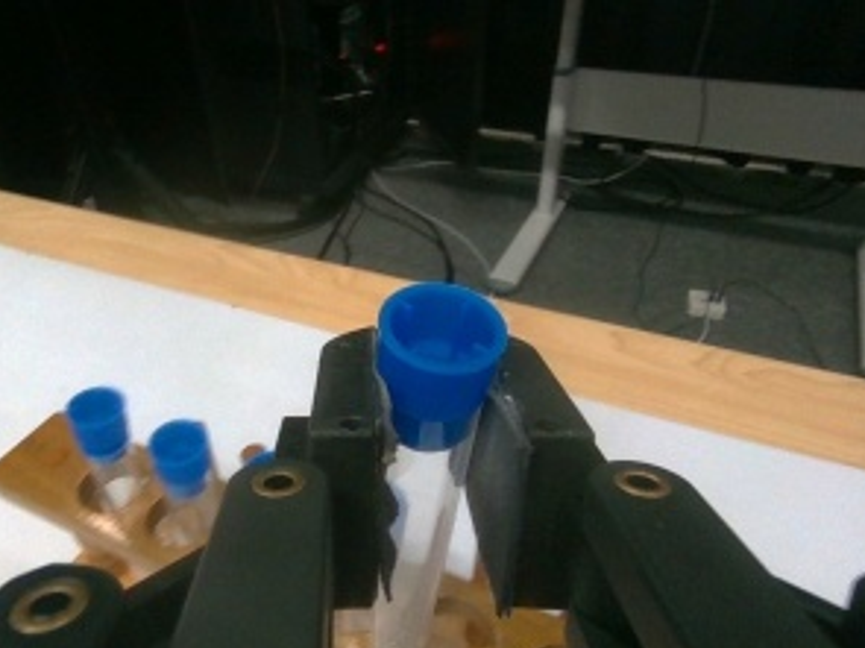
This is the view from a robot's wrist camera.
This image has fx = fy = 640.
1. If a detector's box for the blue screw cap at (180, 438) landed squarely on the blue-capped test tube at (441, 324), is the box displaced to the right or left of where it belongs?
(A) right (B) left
A
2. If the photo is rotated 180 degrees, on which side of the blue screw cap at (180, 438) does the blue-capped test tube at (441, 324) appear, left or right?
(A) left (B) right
A
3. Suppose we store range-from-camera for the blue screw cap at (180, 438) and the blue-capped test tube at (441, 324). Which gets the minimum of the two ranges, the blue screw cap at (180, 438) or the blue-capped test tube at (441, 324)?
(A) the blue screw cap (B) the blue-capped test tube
B
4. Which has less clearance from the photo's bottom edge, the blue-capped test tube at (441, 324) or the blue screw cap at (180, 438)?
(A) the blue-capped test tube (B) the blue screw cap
B
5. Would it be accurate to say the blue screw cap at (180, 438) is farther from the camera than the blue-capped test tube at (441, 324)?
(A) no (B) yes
B
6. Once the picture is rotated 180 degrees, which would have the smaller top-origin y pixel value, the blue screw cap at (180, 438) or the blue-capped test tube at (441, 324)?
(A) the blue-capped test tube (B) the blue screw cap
B
